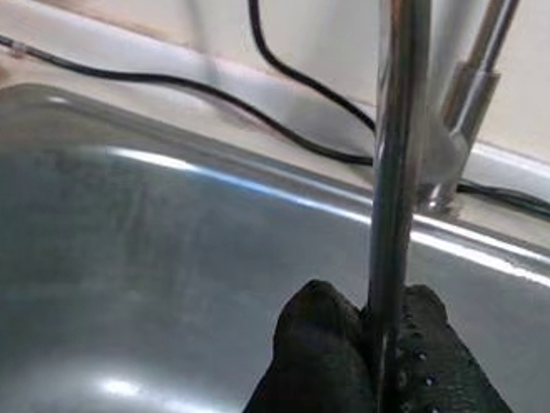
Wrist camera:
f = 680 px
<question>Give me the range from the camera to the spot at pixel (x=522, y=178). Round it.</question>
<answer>Depth: 18 inches.</answer>
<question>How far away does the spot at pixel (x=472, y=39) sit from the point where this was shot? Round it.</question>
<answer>The spot at pixel (x=472, y=39) sits about 17 inches away.</answer>
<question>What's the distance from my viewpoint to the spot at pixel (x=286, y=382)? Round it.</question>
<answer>3 inches or so.</answer>
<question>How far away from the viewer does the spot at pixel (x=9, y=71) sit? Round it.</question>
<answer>18 inches from the camera.</answer>
